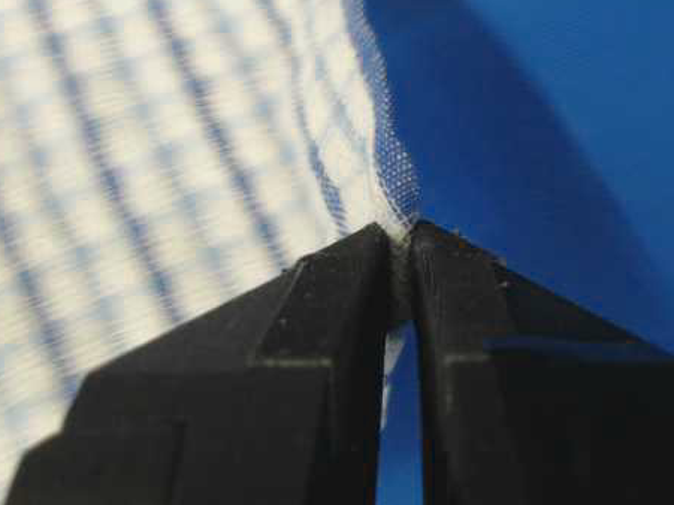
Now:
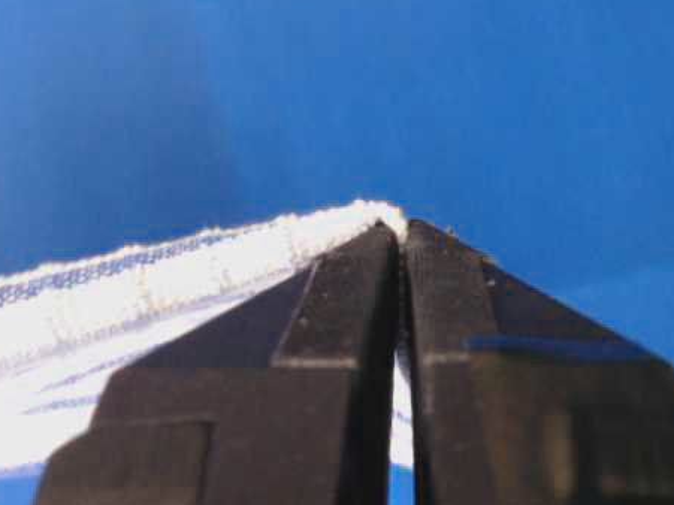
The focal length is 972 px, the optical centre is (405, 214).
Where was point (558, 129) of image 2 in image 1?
out of view
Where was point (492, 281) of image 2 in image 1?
on the gripper
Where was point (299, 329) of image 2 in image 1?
on the gripper
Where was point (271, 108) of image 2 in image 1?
out of view
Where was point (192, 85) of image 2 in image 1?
out of view
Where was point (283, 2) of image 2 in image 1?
out of view
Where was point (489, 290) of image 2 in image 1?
on the gripper
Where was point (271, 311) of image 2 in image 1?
on the gripper
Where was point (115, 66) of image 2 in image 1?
out of view
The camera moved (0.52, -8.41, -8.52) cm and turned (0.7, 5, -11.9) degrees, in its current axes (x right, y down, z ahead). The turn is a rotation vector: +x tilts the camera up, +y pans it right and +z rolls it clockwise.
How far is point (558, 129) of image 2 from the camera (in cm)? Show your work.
Match in image 1: out of view, so can't triangulate
Depth by eye ~ 35.3 cm
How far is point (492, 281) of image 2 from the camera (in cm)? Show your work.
Match in image 1: it moves with the camera, so can't triangulate
Depth by eye ~ 11.2 cm
